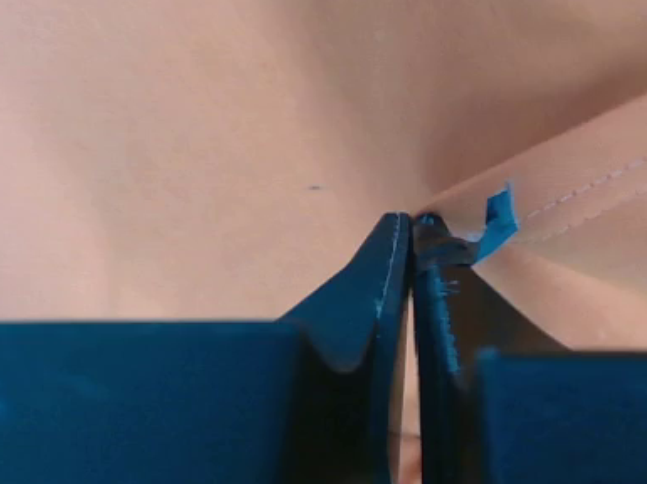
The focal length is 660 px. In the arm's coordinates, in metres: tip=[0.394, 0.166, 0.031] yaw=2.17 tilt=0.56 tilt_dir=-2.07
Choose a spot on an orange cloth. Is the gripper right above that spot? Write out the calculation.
Orange cloth: at (224, 5)
Where the gripper would land: (427, 208)
Error right in the image ~ -0.049 m
Error up in the image ~ 0.047 m
Image right, in the arm's axes = (cos(yaw), sin(yaw)) = (cos(2.17), sin(2.17)) = (-0.564, 0.826)
Image up, in the arm's axes = (-sin(yaw), cos(yaw)) = (-0.826, -0.564)
Move = error right * image right + error up * image up = -0.049 * (-0.564, 0.826) + 0.047 * (-0.826, -0.564) = (-0.011, -0.067) m
Goal = tip + move = (0.394, 0.166) + (-0.011, -0.067) = (0.383, 0.099) m
Distance to move = sqrt((-0.011)**2 + (-0.067)**2) = 0.068 m
Lined up (within 0.02 m)? 0.068 >= 0.02, so no
